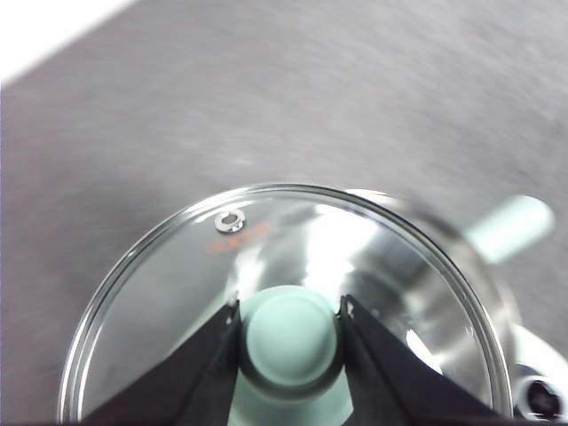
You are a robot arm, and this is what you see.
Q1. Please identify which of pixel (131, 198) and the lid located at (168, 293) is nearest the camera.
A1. lid located at (168, 293)

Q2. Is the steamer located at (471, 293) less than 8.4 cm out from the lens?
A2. no

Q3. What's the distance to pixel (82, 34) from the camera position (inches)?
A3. 19.9

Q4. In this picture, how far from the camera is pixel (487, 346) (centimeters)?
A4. 14.9

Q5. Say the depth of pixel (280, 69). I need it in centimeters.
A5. 49.9

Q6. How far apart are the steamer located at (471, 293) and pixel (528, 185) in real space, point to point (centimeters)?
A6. 34.7

